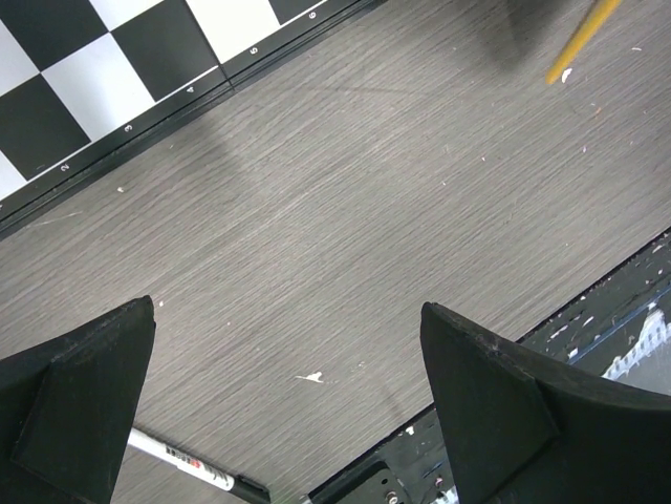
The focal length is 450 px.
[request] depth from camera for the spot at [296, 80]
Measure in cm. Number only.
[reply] 25.6
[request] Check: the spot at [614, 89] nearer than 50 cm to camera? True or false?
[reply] true
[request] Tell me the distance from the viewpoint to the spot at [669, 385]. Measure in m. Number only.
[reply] 0.538
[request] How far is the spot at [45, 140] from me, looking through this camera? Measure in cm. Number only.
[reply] 19.7
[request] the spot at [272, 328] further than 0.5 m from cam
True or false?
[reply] false
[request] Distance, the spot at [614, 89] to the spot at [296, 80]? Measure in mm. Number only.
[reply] 252
